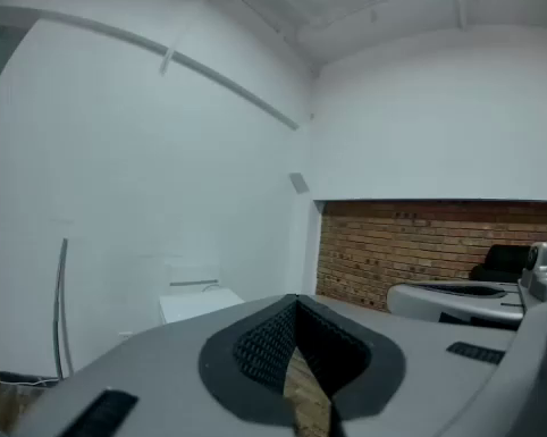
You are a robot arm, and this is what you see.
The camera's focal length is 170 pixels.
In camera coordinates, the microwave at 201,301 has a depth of 0.875 m.
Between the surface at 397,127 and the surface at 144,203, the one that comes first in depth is the surface at 144,203.
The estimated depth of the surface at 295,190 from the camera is 1.601 m.
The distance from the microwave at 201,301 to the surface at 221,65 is 1.517 m.
